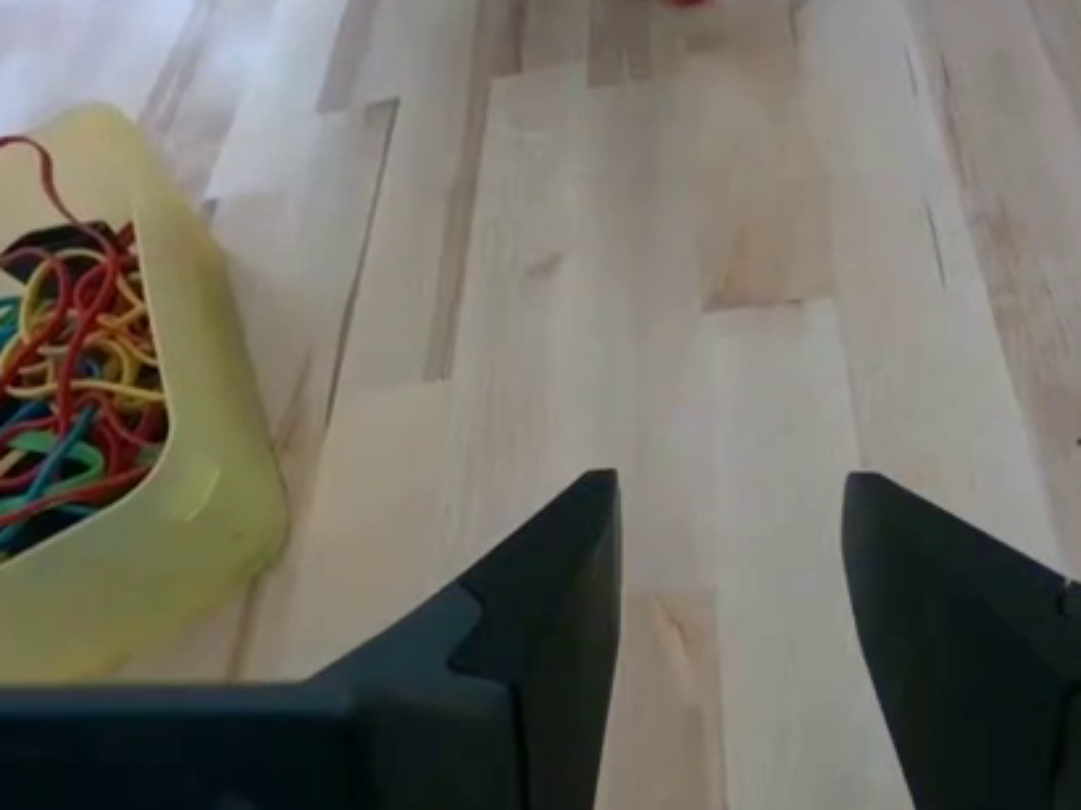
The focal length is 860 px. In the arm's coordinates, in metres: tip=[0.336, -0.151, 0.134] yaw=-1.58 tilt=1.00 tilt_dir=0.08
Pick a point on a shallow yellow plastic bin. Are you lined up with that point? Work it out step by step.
Shallow yellow plastic bin: pixel (103, 590)
Where the gripper would land if it went straight down: (770, 744)
Offset right in the image ≈ -0.174 m
Offset up in the image ≈ 0.036 m
Image right, in the arm's axes = (cos(yaw), sin(yaw)) = (cos(-1.58), sin(-1.58)) = (-0.009, -1.000)
Image up, in the arm's axes = (-sin(yaw), cos(yaw)) = (1.000, -0.009)
Move = offset right · image right + offset up · image up = -0.174 · (-0.009, -1.000) + 0.036 · (1.000, -0.009) = (0.038, 0.174) m
Goal = tip + move = (0.336, -0.151) + (0.038, 0.174) = (0.374, 0.023) m
Length of the move = √(0.038² + 0.174²) = 0.178 m
Lined up (within 0.02 m)? 0.178 ≥ 0.02, so no
